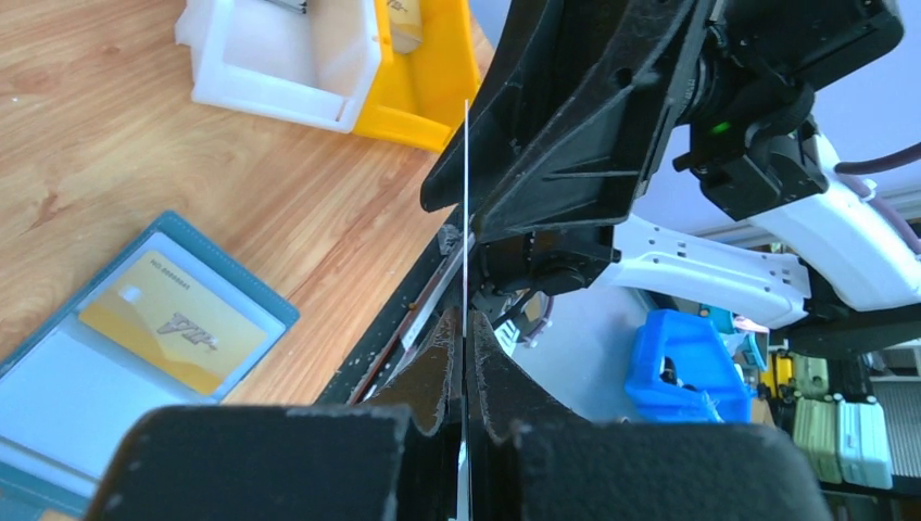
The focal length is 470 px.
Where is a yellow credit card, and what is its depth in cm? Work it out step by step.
Location: (154, 312)
Endpoints: (114, 282), (233, 370)
Size in pixels = √((233 - 114)² + (370 - 282)²) = 148 px
Physical size ≈ 8.4 cm
Distance from the camera = focal length · physical size / size in pixels = 470 · 8.4 / 148 = 26.7 cm
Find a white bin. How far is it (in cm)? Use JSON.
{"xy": [286, 64], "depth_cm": 38.8}
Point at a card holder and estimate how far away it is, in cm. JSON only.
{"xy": [81, 382], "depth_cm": 24.9}
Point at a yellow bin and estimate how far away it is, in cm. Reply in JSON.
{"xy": [427, 80], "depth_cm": 48.1}
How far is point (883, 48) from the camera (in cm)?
21.7
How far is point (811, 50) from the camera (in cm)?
22.0
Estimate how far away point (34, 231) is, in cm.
25.4
